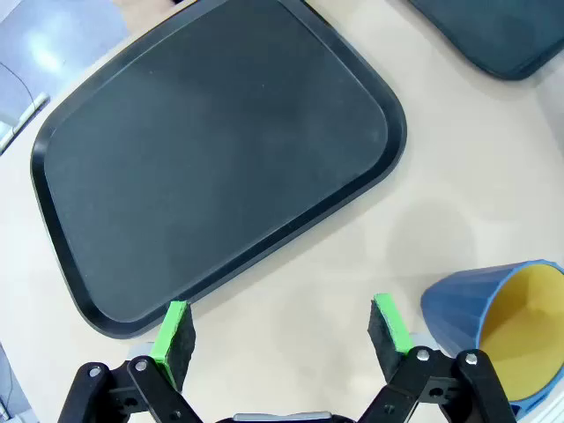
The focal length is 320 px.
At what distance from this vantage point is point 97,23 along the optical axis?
4.463 feet

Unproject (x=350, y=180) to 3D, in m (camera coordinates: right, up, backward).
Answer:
(0.056, 0.029, -0.250)

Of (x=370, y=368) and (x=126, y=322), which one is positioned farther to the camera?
(x=126, y=322)

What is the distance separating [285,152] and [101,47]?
5.437 feet

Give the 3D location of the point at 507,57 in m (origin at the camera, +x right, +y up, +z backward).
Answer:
(0.242, 0.170, -0.249)

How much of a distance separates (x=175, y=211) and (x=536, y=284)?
27.0 centimetres

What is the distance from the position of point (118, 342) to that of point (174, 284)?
0.087m

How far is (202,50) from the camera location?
0.926 feet

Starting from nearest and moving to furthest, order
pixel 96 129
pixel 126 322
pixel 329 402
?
pixel 329 402 → pixel 126 322 → pixel 96 129

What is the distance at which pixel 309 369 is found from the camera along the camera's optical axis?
0.780 feet

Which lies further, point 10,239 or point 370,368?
point 10,239

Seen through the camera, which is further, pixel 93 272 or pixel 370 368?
pixel 93 272

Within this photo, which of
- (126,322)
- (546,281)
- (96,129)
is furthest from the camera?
(96,129)

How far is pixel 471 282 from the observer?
6.46 inches

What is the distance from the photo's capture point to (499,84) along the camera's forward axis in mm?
251

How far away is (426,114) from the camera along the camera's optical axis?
255 mm

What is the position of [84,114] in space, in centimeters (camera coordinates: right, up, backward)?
(-21.4, 11.2, -28.9)

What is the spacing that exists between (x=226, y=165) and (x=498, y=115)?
0.261 meters

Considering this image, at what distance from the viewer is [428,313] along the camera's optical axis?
0.214 meters

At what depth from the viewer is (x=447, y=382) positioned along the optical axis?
0.084 m

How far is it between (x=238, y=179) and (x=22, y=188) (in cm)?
27.6

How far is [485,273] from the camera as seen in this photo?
15.9cm

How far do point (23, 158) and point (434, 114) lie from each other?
458mm
